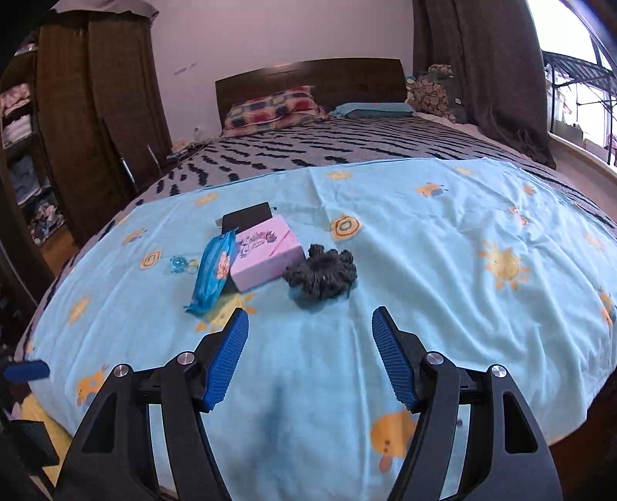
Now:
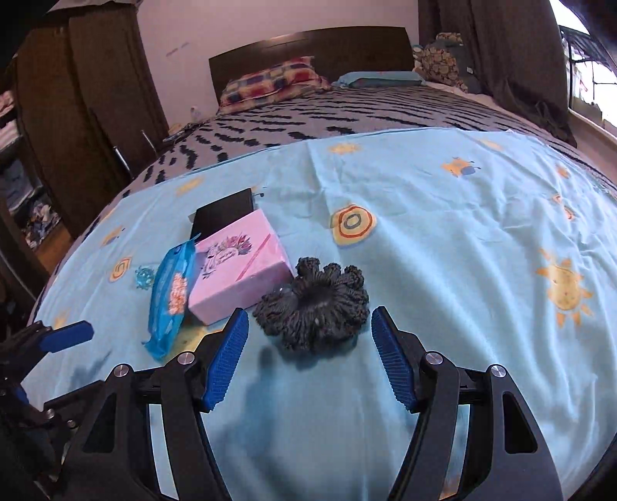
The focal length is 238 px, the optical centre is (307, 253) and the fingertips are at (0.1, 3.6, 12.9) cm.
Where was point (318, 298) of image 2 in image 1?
[324, 266]
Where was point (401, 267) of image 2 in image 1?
[378, 252]
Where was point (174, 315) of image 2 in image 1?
[220, 280]
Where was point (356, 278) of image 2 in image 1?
[348, 257]
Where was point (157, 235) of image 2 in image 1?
[184, 235]
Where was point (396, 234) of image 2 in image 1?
[376, 233]
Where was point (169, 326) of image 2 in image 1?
[215, 288]
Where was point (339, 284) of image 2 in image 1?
[337, 259]
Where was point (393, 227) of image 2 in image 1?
[374, 229]
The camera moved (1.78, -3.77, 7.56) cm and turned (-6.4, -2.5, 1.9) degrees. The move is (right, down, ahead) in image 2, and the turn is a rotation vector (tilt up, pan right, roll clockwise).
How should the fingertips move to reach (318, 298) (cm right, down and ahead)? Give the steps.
In image 1: (324, 266)
Lens distortion: small
With the camera's turn undone = (324, 266) rotated by (6.4, 2.5, -1.9) degrees = (334, 239)
Parallax in y = 239 - 298 = -59 px
Pixels from centre = 239 - 253 = -14 px
Depth = (focal length · move down - pixels from centre · move ahead) / parallax = (238 · (-3.77) - (-14) · 7.56) / (-59) = (-897.26 - (-105.84)) / (-59) = -791.42 / (-59) = 13.4 cm
Right of the camera = (x - centre x) · depth / focal length = (318 - 307) · 13.4 / 238 = 0.6 cm
Down from the camera = (y - centre y) · depth / focal length = (298 - 253) · 13.4 / 238 = 2.5 cm
Offset = (right, down, depth) - fingertips = (0.6, 2.5, 13.4) - (0.1, 3.6, 12.9) = (0.5, -1.1, 0.5) cm
Would closing now pinch that exact spot? maybe
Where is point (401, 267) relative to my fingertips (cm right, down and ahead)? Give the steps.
In image 1: (378, 252)
Lens distortion: small
With the camera's turn undone = (378, 252) rotated by (6.4, 2.5, -1.9) degrees = (390, 222)
Parallax in y = 222 - 267 = -45 px
Pixels from centre = 222 - 253 = -31 px
Depth = (focal length · move down - pixels from centre · move ahead) / parallax = (238 · (-3.77) - (-31) · 7.56) / (-45) = (-897.26 - (-234.36)) / (-45) = -662.9 / (-45) = 14.7 cm
Right of the camera ≈ 6.1 cm
Down from the camera ≈ 0.9 cm
Offset = (right, down, depth) - fingertips = (6.1, 0.9, 14.7) - (0.1, 3.6, 12.9) = (6.0, -2.7, 1.8) cm
Would closing now pinch that exact spot? no
